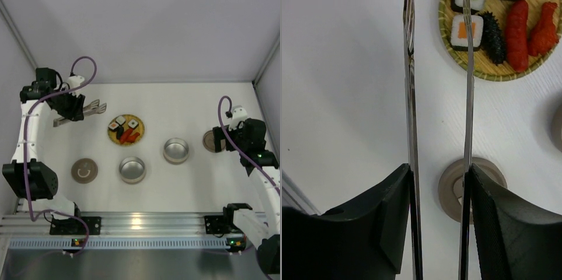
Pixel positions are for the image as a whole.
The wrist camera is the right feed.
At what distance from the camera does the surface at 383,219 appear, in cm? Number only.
8.1
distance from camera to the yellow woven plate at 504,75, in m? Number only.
0.326
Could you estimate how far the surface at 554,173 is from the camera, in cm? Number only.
37.7
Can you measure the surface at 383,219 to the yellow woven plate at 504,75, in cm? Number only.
30.5
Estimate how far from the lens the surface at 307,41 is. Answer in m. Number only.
0.345
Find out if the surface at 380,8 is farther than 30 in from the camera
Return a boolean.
false
